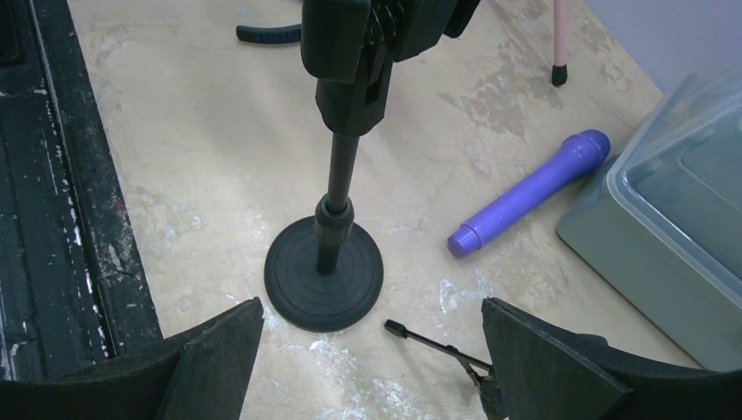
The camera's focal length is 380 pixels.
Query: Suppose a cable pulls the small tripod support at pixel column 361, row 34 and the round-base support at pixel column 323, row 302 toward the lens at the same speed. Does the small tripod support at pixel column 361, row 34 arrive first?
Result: yes
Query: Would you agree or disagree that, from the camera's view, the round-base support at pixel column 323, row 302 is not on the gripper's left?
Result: disagree
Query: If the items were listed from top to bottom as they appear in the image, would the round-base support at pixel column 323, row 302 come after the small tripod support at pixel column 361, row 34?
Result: yes
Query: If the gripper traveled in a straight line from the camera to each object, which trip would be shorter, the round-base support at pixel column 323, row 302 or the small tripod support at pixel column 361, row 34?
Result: the small tripod support
